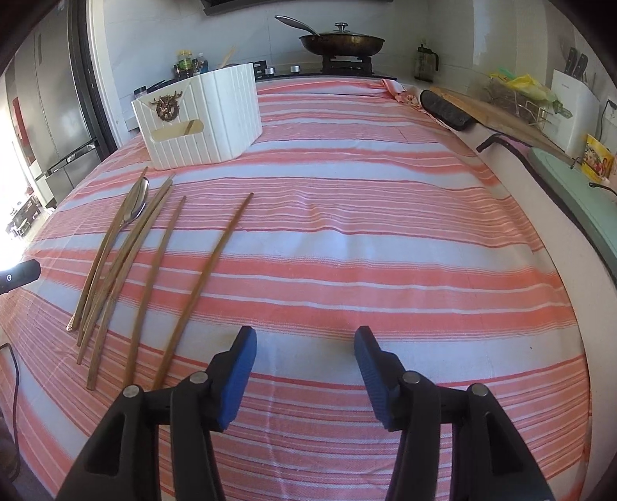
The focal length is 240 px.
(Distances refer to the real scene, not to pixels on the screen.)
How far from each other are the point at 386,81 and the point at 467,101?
29.8 centimetres

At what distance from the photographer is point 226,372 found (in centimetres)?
7.5

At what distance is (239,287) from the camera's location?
0.147m

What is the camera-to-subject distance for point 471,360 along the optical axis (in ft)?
0.333

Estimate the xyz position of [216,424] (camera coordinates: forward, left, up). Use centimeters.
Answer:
(5.6, 2.8, -5.3)

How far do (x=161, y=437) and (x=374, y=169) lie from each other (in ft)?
0.942

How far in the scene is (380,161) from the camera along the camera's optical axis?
0.253 meters

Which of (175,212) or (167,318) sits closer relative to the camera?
(167,318)

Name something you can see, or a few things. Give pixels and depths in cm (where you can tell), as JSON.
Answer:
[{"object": "lidded pan", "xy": [340, 43]}, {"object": "green tray", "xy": [581, 201]}, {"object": "chopsticks", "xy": [206, 267], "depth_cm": 15.9}, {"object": "wooden board", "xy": [499, 119]}, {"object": "knife block", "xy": [574, 100]}]

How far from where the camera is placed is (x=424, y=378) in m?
0.069

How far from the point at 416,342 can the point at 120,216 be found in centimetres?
30.5

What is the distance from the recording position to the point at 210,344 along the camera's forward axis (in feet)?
0.393

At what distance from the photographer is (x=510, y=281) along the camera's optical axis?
0.131m

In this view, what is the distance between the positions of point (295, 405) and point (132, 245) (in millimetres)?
199

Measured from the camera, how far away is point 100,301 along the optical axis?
0.136 meters

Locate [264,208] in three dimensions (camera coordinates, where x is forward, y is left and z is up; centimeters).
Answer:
(20.3, 3.8, 3.7)

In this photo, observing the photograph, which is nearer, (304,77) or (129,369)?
(129,369)
